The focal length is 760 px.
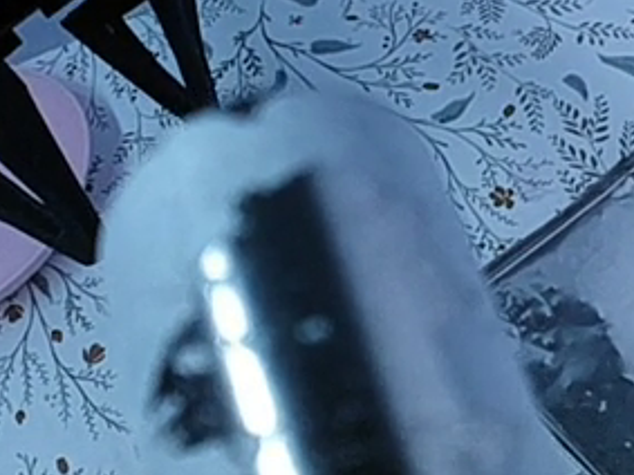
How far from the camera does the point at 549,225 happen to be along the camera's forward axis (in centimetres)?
37.9

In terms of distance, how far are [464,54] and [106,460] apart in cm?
31.5

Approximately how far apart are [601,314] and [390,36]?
23.1cm

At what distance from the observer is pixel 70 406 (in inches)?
14.01

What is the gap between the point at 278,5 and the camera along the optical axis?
51.2cm

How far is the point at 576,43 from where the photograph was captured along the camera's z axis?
456mm

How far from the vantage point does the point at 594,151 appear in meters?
0.406

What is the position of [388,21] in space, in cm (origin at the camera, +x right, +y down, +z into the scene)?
(4.7, -14.2, 48.8)

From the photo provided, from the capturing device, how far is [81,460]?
0.339 m

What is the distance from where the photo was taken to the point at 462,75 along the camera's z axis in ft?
1.479

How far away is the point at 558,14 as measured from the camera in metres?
0.473

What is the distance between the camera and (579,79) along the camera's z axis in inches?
17.21

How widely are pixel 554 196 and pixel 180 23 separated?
0.217 m

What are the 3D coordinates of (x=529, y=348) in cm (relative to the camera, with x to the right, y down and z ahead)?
(9.8, 5.3, 34.3)

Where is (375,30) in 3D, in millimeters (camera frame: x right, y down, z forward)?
(38, -135, 484)
